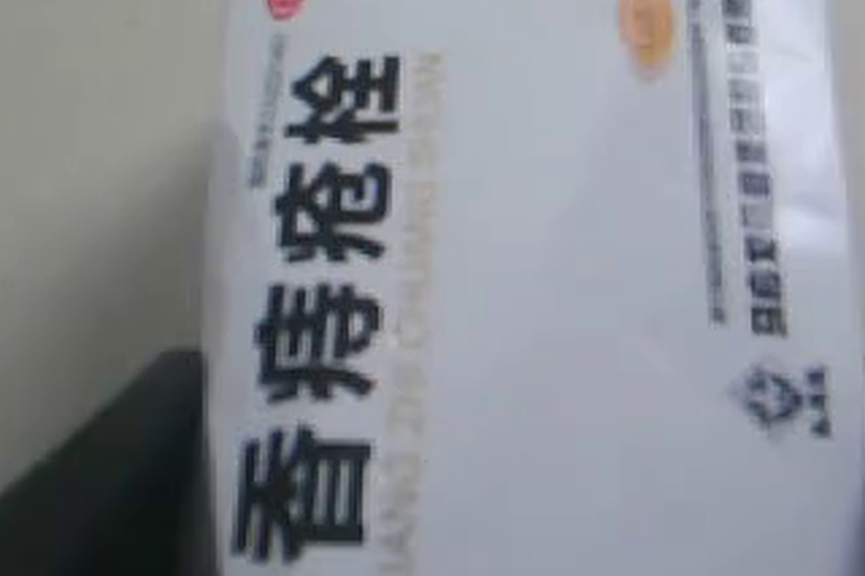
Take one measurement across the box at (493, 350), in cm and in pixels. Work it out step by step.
True span ≈ 4.8 cm
Endpoints: (204, 350), (863, 350)
Span in pixels = 863 - 204 = 659 px
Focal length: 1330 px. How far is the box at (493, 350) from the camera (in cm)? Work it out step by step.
Depth = focal length * true span / span in pixels = 1330 * 4.8 / 659 = 9.7 cm
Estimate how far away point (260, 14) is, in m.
0.107
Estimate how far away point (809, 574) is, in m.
0.081
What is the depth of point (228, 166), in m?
0.102
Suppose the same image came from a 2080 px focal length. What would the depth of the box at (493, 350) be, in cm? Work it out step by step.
Depth = focal length * true span / span in pixels = 2080 * 4.8 / 659 = 15.2 cm
